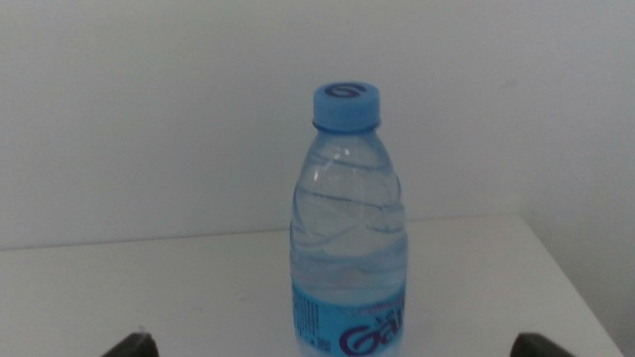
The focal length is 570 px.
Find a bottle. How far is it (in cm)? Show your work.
Pixel: (348, 238)
Endpoints: (290, 231), (405, 231)
Apparent span = 405 - 290 = 115 px
True span ≈ 6.3 cm
Depth = focal length * true span / apparent span = 570 * 6.3 / 115 = 31.2 cm
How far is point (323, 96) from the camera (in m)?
0.269
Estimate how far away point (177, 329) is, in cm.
37.7
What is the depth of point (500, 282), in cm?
40.9
